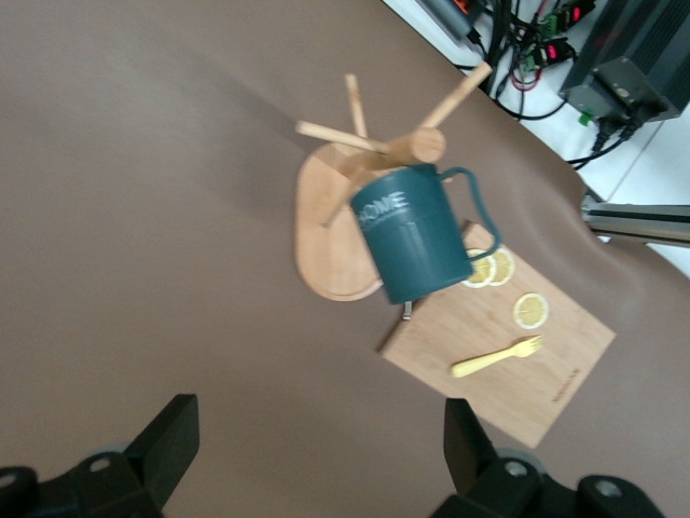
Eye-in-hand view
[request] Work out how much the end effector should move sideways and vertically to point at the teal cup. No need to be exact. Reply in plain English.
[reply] 51 mm to the right and 87 mm up, roughly.
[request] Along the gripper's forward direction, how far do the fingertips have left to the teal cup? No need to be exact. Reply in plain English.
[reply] Around 158 mm to go.
